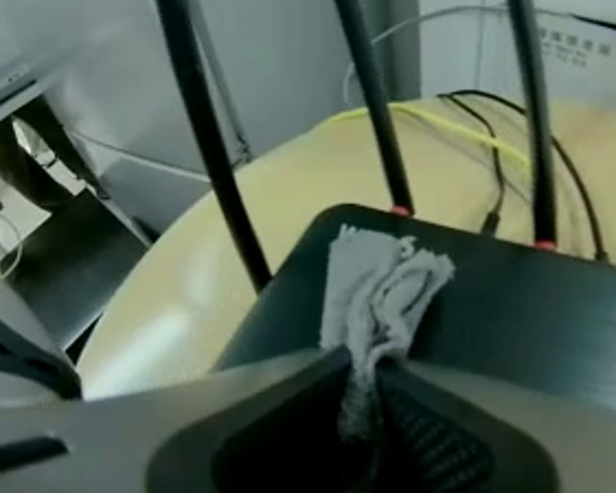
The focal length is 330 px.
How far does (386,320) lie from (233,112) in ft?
1.01

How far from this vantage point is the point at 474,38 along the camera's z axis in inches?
13.19

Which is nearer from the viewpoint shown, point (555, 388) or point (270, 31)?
point (555, 388)

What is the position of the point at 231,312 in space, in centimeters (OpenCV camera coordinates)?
(-4.9, 4.2, 21.5)

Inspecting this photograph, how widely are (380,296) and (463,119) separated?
0.24 m

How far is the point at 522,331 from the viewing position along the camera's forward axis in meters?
0.12

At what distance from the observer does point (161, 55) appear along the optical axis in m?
0.26

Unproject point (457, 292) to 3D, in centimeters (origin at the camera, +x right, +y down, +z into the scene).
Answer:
(6.5, 2.2, 13.9)

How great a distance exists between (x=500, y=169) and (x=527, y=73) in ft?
0.49

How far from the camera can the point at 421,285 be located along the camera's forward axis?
0.12 meters

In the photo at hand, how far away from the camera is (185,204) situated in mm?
469

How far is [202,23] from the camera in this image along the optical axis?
266 mm

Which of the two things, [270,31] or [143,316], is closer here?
[143,316]

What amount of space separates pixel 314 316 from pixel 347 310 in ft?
0.09

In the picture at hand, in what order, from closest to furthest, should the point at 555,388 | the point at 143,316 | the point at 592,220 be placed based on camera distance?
the point at 555,388 → the point at 592,220 → the point at 143,316

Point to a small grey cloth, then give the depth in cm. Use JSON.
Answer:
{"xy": [378, 288], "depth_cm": 12.4}

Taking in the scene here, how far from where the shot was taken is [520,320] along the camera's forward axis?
0.403ft

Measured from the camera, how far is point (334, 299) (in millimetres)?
133
